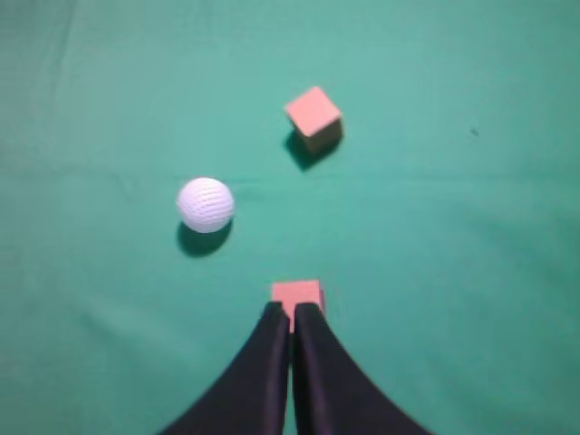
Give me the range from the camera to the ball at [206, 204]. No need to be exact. 12 inches.
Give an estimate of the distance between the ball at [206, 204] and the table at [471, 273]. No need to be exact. 7 inches.
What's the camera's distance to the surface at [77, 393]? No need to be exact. 12 inches.
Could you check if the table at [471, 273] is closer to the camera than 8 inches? No.
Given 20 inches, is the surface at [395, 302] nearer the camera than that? Yes.
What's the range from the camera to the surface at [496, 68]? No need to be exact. 14 inches.
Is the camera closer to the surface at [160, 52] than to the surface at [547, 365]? No.
